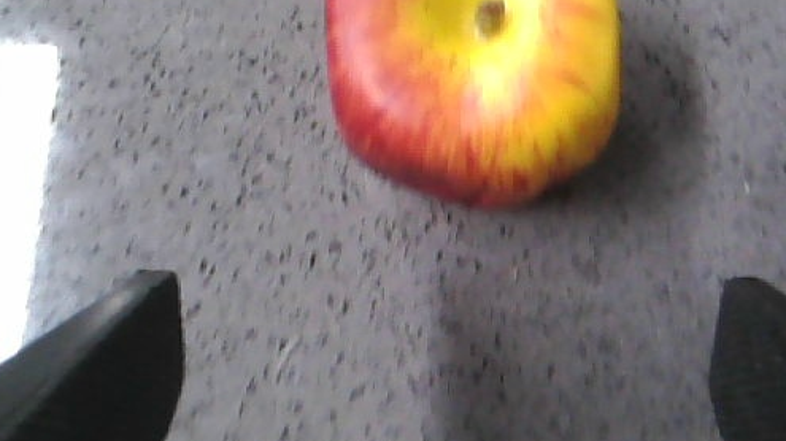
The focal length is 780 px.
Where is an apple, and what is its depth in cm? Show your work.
Pixel: (473, 18)
Endpoints: (328, 48), (619, 38)
Span in pixels = √((619 − 328)² + (48 − 38)²) = 291 px
Real span ≈ 5.7 cm
Distance = focal length × real span ÷ span in pixels = 780 × 5.7 ÷ 291 = 15.3 cm
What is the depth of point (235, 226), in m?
0.204
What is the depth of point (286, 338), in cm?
19.9
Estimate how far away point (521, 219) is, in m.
0.207
